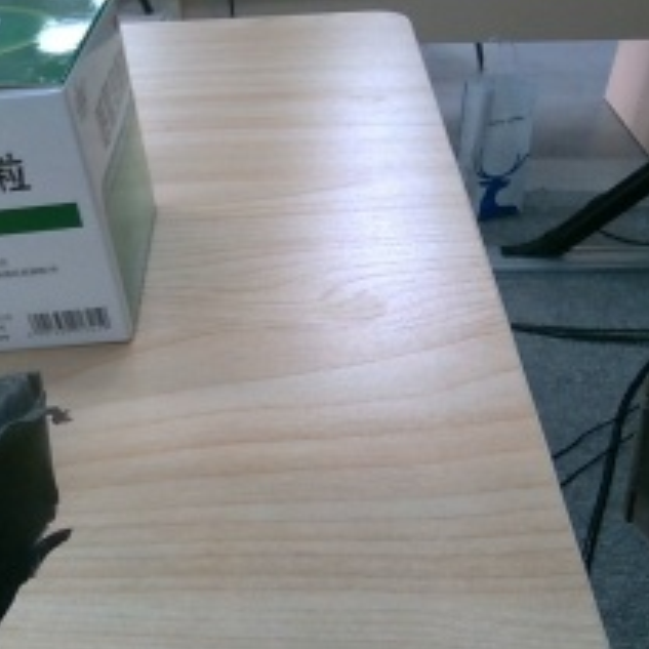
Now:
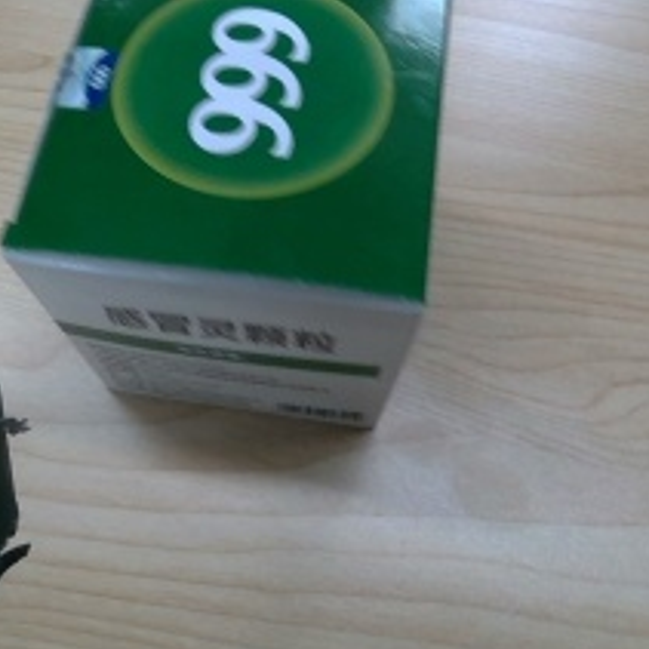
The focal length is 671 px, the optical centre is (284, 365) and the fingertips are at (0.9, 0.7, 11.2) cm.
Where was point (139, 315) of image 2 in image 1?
out of view
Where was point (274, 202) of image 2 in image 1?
out of view
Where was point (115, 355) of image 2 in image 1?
out of view
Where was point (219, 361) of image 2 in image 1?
out of view
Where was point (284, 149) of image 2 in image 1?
out of view
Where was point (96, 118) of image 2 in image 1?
out of view
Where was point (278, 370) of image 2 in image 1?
[1, 241]
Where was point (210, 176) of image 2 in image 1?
out of view
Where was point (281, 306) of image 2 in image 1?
out of view
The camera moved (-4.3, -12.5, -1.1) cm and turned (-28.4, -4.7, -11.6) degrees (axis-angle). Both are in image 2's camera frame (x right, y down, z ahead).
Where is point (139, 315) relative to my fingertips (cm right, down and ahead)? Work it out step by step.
In image 1: out of view, so can't triangulate
Estimated depth ~ 13.4 cm
Right of the camera = (x - centre x) * depth / focal length = (139 - 284) * 13.4 / 671 = -2.9 cm
Down from the camera = (y - centre y) * depth / focal length = (315 - 365) * 13.4 / 671 = -1.0 cm
From the fingertips = (right, down, depth) - fingertips = (-2.9, -1.0, 13.4) - (0.9, 0.7, 11.2) = (-3.8, -1.7, 2.2) cm
Between the fingers? no
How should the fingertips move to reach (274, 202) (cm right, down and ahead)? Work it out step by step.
In image 1: out of view, so can't triangulate
Estimated depth ~ 12.0 cm
Right of the camera = (x - centre x) * depth / focal length = (274 - 284) * 12.0 / 671 = -0.2 cm
Down from the camera = (y - centre y) * depth / focal length = (202 - 365) * 12.0 / 671 = -2.9 cm
From the fingertips = (right, down, depth) - fingertips = (-0.2, -2.9, 12.0) - (0.9, 0.7, 11.2) = (-1.1, -3.6, 0.8) cm
Between the fingers? no
